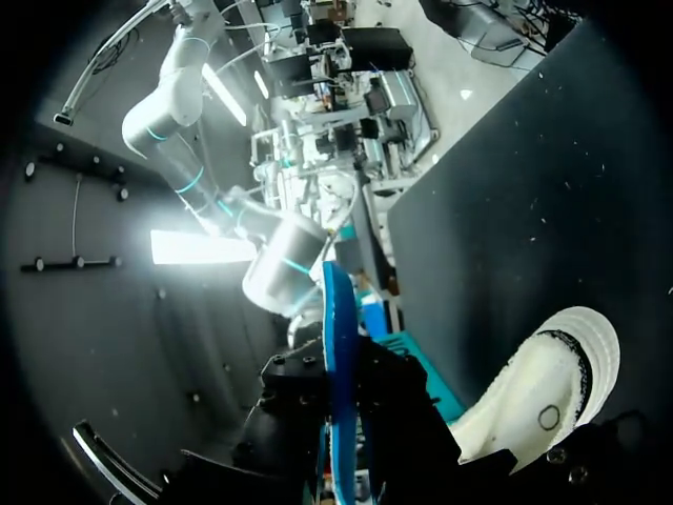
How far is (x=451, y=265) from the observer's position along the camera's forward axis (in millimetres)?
282

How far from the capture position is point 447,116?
119.2 cm

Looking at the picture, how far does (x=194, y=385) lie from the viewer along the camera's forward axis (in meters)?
2.31

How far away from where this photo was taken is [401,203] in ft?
1.57

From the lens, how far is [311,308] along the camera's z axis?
13.47 inches

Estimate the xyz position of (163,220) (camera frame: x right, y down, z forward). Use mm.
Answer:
(-2378, -508, 2215)

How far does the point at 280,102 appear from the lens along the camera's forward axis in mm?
4806

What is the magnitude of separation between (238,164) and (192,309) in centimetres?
337.6

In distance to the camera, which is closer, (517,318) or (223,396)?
(517,318)

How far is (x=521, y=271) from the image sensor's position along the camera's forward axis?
5.52 inches

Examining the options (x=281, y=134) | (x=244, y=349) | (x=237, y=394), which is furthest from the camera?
(x=244, y=349)

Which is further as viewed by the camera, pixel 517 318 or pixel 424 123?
pixel 424 123

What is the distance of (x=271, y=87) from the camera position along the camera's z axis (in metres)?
4.66

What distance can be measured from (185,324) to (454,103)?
3.87m

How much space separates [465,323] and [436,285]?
0.337 feet

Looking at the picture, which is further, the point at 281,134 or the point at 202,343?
the point at 202,343

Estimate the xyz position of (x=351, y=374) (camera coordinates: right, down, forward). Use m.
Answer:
(0.004, 0.046, 0.081)

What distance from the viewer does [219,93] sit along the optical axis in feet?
9.02

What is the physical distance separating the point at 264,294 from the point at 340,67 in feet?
6.79

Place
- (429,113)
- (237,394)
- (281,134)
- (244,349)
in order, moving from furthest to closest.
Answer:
1. (244,349)
2. (237,394)
3. (281,134)
4. (429,113)

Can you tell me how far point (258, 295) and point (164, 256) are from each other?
6.131 feet

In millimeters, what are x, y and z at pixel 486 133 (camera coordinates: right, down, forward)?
(126, -110, 141)

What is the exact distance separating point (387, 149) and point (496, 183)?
325.7 centimetres
